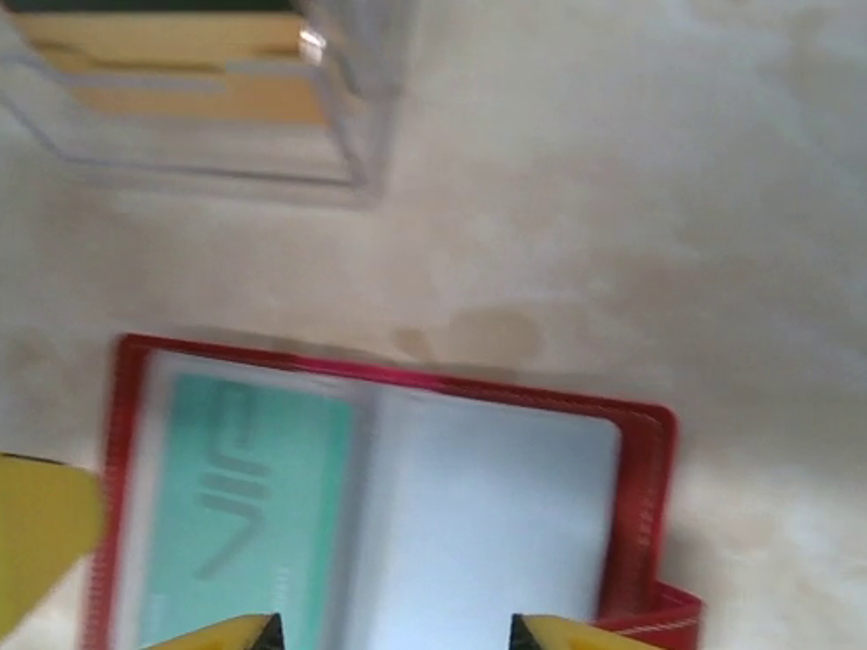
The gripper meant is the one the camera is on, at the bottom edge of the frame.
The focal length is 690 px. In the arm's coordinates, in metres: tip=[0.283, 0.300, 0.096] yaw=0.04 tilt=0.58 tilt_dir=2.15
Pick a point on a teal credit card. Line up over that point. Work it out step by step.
Teal credit card: at (256, 455)
Spot straight below the gripper: (499, 542)
Offset right in the image: about -0.066 m
Offset up in the image: about 0.021 m
Image right, in the arm's axes = (cos(yaw), sin(yaw)) = (cos(0.04), sin(0.04)) = (0.999, 0.040)
Image up, in the arm's axes = (-sin(yaw), cos(yaw)) = (-0.040, 0.999)
Move = offset right * image right + offset up * image up = -0.066 * (0.999, 0.040) + 0.021 * (-0.040, 0.999) = (-0.067, 0.018) m
Target = tip + move = (0.283, 0.300) + (-0.067, 0.018) = (0.216, 0.318) m
Length of the move = sqrt((-0.067)^2 + 0.018^2) = 0.069 m
Lined up to begin with (within 0.02 m)? 0.069 >= 0.02, so no
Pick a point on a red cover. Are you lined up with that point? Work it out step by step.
Red cover: at (644, 608)
Spot straight below the gripper: (499, 542)
Offset right in the image: about 0.034 m
Offset up in the image: about -0.014 m
Image right, in the arm's axes = (cos(yaw), sin(yaw)) = (cos(0.04), sin(0.04)) = (0.999, 0.040)
Image up, in the arm's axes = (-sin(yaw), cos(yaw)) = (-0.040, 0.999)
Move = offset right * image right + offset up * image up = 0.034 * (0.999, 0.040) + (-0.014) * (-0.040, 0.999) = (0.035, -0.013) m
Target = tip + move = (0.283, 0.300) + (0.035, -0.013) = (0.318, 0.287) m
Length of the move = sqrt(0.035^2 + (-0.013)^2) = 0.037 m
Lined up (within 0.02 m)? 0.037 >= 0.02, so no
